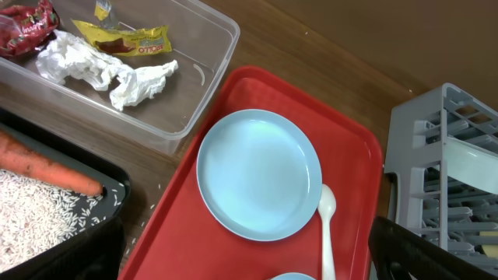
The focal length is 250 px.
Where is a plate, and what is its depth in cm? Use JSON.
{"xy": [260, 171], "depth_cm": 36.9}
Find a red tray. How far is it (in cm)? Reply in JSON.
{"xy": [189, 249], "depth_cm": 30.5}
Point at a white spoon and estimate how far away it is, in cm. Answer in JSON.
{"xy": [327, 205], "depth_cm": 37.6}
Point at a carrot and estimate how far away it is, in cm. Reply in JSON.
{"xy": [21, 160], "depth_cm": 26.0}
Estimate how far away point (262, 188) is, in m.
0.360
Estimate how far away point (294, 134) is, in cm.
39.6
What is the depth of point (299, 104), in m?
0.439
